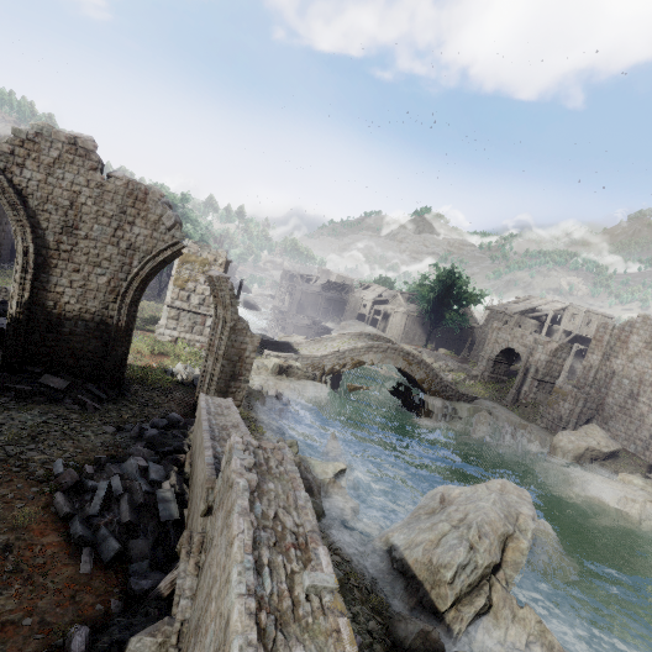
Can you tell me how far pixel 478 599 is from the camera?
29.5 feet

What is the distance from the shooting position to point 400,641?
7.55m

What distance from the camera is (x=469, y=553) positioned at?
9.28 meters

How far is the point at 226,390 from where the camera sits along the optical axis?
15.1 meters

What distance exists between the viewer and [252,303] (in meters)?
67.5

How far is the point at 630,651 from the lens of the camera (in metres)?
11.6

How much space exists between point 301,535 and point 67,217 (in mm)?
12441

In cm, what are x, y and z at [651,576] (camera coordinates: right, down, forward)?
(1374, 1060, 1582)

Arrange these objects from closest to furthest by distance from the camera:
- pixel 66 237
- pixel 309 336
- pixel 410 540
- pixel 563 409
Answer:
pixel 410 540 < pixel 66 237 < pixel 563 409 < pixel 309 336

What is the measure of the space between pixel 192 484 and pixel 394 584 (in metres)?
5.67

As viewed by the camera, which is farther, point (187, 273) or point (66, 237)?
point (187, 273)

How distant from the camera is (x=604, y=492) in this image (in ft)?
68.9

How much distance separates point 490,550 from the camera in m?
9.76

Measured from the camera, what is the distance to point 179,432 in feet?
38.4

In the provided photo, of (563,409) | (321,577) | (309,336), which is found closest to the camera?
(321,577)

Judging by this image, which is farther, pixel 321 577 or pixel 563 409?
pixel 563 409

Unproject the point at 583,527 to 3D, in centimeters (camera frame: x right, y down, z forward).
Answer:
(1265, 998, 1862)

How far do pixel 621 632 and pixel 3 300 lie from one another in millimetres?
30730

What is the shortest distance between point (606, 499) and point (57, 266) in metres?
27.5

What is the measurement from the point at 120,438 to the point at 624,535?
2286 cm

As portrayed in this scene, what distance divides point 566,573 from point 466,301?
149ft

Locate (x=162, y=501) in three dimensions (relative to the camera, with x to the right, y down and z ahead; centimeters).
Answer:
(-328, 356, 787)

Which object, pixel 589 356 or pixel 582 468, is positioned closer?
pixel 582 468
